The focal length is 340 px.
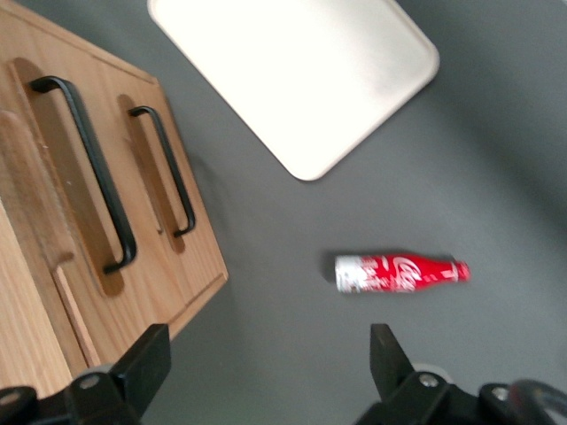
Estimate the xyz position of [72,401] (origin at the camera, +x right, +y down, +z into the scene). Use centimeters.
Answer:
(-5.6, 4.9, 8.8)

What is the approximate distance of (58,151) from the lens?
0.280 metres

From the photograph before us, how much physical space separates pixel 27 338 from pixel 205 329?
0.366 meters

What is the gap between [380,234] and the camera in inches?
20.68

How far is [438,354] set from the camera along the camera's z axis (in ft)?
1.767

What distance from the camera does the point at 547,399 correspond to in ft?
0.293

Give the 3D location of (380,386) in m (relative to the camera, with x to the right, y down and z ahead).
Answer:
(0.033, 0.062, 0.122)

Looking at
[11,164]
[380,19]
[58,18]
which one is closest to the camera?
[11,164]

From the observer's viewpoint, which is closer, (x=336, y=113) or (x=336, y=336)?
(x=336, y=113)

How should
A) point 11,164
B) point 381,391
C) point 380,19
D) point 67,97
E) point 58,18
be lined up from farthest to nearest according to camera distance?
point 58,18 → point 380,19 → point 67,97 → point 11,164 → point 381,391

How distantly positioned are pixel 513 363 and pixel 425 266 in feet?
0.712

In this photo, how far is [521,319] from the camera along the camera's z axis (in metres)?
0.513

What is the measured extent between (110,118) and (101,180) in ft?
0.324

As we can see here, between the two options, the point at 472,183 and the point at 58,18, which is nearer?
the point at 472,183

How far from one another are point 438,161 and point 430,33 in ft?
0.591

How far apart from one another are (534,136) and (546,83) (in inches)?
2.82

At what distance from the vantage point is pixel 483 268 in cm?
51.1

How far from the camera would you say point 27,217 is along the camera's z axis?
0.242 m

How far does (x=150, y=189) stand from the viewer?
1.324ft

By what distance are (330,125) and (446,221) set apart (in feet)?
0.742

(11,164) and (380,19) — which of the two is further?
(380,19)

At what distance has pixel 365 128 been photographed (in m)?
0.506

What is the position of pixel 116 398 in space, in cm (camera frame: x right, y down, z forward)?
(-4.3, 4.7, 8.5)
